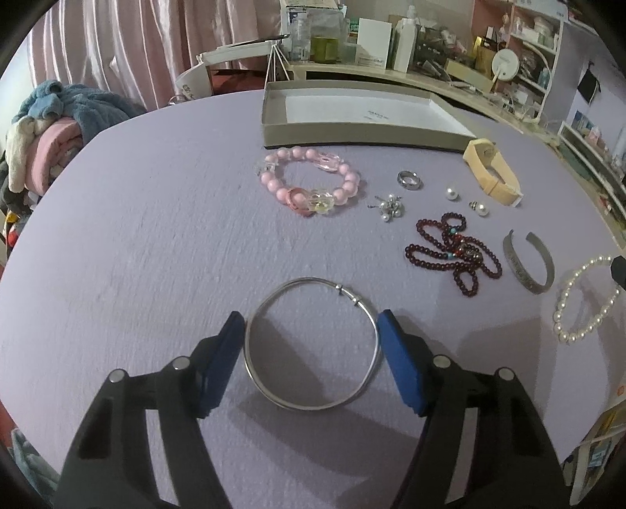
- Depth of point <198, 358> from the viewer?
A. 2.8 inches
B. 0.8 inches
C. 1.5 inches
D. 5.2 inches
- A. 2.8 inches
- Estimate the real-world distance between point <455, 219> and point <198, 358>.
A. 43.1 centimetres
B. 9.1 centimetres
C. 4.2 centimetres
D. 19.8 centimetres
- D. 19.8 centimetres
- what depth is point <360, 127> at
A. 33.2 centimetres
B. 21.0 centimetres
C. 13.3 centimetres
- B. 21.0 centimetres
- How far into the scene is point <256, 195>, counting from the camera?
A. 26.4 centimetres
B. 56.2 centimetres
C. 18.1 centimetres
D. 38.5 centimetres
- C. 18.1 centimetres
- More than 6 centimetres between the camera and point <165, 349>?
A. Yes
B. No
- A. Yes
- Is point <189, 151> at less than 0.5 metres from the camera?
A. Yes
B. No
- A. Yes
